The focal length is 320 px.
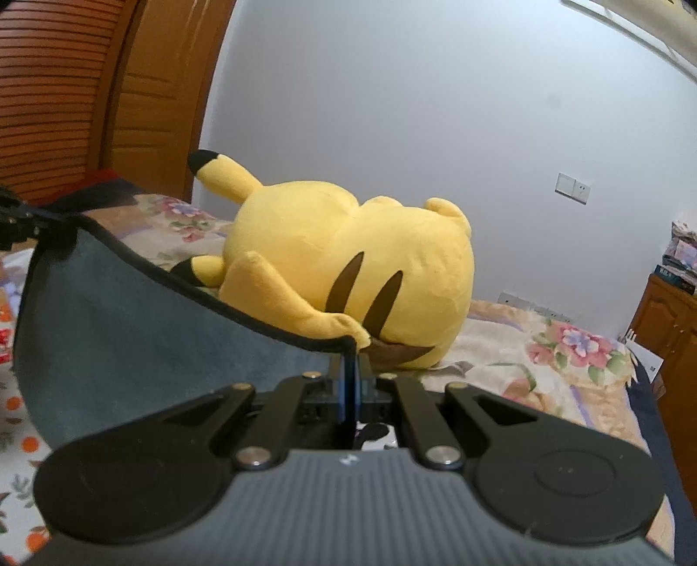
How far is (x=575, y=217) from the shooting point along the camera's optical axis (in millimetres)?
1168

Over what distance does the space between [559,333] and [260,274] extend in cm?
66.3

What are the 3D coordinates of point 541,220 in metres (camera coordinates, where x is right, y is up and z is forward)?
(0.841, 0.295, 1.230)

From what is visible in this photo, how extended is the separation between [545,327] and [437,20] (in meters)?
1.404

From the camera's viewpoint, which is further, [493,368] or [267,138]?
[267,138]

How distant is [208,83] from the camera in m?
1.454

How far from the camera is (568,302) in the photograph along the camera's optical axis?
1280mm

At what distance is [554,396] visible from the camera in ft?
1.469

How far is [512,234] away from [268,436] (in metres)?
1.457

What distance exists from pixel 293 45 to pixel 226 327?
1736 millimetres

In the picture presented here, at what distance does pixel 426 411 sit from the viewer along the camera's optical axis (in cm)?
7.5

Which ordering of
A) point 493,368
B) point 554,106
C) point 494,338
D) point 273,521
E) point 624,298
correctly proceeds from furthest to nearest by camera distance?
point 624,298 → point 554,106 → point 494,338 → point 493,368 → point 273,521

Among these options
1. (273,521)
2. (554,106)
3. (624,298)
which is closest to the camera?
(273,521)

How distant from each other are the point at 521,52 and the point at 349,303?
4.772 feet

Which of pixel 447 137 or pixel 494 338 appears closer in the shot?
pixel 494 338

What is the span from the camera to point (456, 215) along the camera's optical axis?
0.458 m

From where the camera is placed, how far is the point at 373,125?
1348 millimetres

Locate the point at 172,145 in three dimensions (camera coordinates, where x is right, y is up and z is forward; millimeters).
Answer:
(-972, 767, 1439)

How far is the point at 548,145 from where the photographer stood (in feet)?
3.677

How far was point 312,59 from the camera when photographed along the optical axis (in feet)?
4.324

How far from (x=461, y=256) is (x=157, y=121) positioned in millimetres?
1638

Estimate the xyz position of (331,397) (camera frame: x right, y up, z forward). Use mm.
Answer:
(-6, -33, 93)
